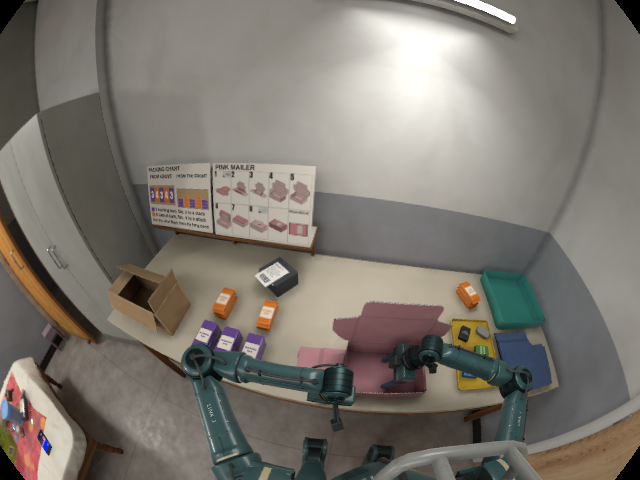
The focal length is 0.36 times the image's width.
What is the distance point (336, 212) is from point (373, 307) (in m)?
0.493

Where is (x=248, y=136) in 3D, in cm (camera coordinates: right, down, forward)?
(-27.3, -39.6, 78.6)

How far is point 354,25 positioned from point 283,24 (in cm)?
23.0

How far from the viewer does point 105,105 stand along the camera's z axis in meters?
0.664

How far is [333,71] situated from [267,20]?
30.4 centimetres

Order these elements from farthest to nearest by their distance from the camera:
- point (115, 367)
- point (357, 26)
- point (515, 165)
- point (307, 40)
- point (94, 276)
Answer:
1. point (115, 367)
2. point (94, 276)
3. point (515, 165)
4. point (307, 40)
5. point (357, 26)

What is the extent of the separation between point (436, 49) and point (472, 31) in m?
0.163

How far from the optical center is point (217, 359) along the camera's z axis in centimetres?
39.8

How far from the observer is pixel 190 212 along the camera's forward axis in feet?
2.986

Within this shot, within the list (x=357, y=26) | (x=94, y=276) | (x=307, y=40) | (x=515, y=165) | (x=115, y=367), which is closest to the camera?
(x=357, y=26)

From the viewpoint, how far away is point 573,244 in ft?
1.866

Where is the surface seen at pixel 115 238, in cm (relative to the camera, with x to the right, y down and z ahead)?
(-111.0, -0.8, 89.4)

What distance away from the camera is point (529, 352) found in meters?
0.577

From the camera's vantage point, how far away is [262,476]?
0.677ft

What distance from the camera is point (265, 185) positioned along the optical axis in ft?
2.660

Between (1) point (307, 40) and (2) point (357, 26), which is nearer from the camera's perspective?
(2) point (357, 26)

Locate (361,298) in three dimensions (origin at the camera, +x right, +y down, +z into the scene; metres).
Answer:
(0.165, 0.233, 0.882)

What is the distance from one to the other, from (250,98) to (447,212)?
2.879 feet

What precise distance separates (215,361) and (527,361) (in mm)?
1083

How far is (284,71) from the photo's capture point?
61.6cm

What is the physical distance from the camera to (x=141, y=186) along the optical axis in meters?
1.029

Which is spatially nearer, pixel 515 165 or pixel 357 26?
pixel 357 26
